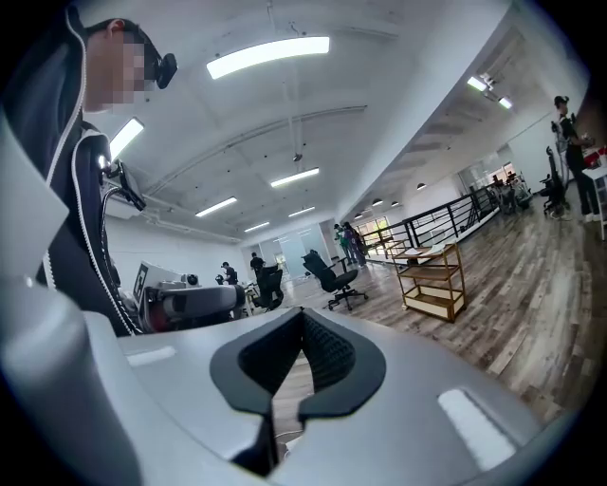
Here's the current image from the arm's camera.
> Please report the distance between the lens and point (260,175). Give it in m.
3.98 m
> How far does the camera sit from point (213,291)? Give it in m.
0.13 m
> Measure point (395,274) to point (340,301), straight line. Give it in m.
1.32 m
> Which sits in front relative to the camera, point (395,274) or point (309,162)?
point (395,274)
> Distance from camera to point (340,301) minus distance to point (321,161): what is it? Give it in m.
-1.70 m
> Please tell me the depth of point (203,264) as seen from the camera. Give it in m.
4.36 m
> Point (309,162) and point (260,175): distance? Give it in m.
1.55 m
